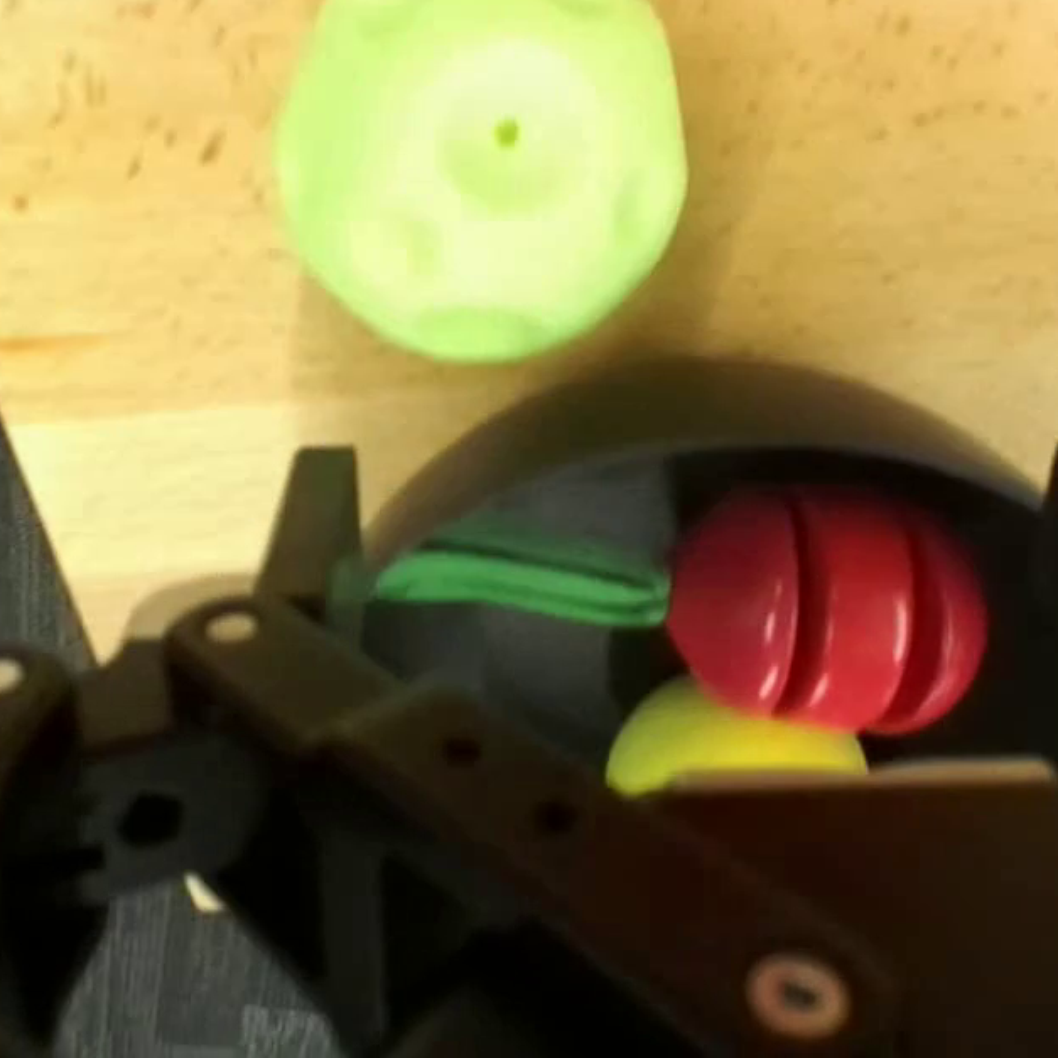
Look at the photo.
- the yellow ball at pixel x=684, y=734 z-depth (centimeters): 25
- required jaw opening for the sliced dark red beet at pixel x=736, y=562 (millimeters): 25
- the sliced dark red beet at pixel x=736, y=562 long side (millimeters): 41
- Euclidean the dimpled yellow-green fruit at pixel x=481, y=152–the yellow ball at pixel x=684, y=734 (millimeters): 132
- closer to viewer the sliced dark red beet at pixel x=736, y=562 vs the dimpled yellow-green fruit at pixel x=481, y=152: dimpled yellow-green fruit
